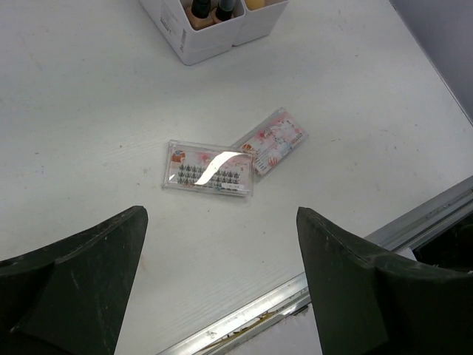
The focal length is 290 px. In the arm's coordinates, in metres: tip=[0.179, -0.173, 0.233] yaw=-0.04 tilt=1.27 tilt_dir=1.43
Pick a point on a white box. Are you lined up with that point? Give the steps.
White box: pixel (194, 46)
Going straight down, the gripper lands at: (170, 258)
Gap right in the image: about 0.004 m
Gap up in the image: about 0.280 m
Image right, in the arm's axes = (cos(yaw), sin(yaw)) = (cos(-0.04), sin(-0.04)) = (0.999, -0.040)
Image up, in the arm's axes = (-sin(yaw), cos(yaw)) = (0.040, 0.999)
Move = gap right * image right + gap up * image up = 0.004 * (0.999, -0.040) + 0.280 * (0.040, 0.999) = (0.015, 0.280) m
New position = tip + move = (0.179, -0.173) + (0.015, 0.280) = (0.194, 0.107) m
Length of the move = sqrt(0.015^2 + 0.280^2) = 0.280 m
Lined up (within 0.02 m)? 0.280 >= 0.02, so no
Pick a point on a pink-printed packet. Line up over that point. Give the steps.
Pink-printed packet: pixel (279, 134)
Going straight down, the gripper lands at: (170, 258)
Gap right in the image: about 0.143 m
Gap up in the image: about 0.181 m
Image right, in the arm's axes = (cos(yaw), sin(yaw)) = (cos(-0.04), sin(-0.04)) = (0.999, -0.040)
Image up, in the arm's axes = (-sin(yaw), cos(yaw)) = (0.040, 0.999)
Move = gap right * image right + gap up * image up = 0.143 * (0.999, -0.040) + 0.181 * (0.040, 0.999) = (0.150, 0.175) m
New position = tip + move = (0.179, -0.173) + (0.150, 0.175) = (0.329, 0.002) m
Length of the move = sqrt(0.150^2 + 0.175^2) = 0.230 m
Lined up to begin with (within 0.02 m)? 0.230 >= 0.02, so no
